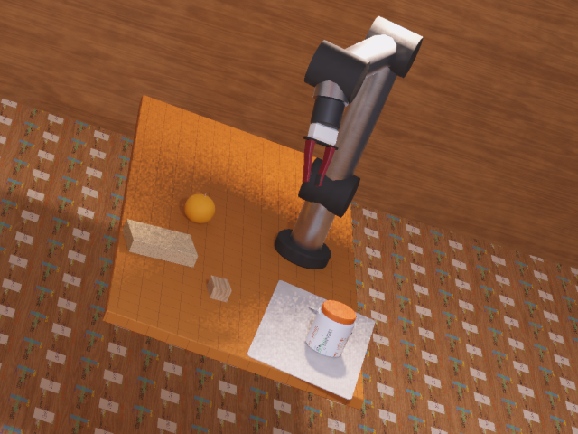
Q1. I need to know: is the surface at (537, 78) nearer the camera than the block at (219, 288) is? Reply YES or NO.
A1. NO.

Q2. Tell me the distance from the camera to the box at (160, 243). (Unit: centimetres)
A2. About 517 cm.

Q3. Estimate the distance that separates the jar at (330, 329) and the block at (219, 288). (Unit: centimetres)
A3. About 28 cm.

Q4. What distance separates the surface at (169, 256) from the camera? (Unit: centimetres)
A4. About 518 cm.

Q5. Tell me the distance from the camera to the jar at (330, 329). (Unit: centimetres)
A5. About 502 cm.

